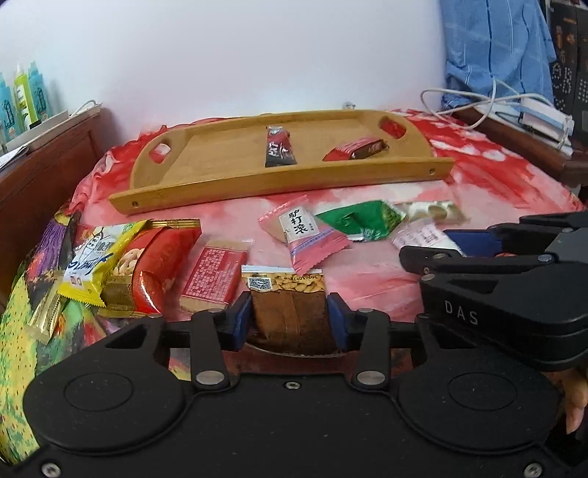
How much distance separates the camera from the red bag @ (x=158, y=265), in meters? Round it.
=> 0.16 m
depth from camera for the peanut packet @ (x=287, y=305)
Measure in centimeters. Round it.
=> 14 cm
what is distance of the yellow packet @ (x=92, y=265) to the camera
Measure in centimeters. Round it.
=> 17 cm
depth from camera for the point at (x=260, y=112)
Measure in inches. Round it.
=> 25 in
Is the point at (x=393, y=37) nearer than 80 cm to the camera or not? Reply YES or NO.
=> YES
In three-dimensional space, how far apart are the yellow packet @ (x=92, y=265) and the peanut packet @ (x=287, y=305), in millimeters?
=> 151 mm
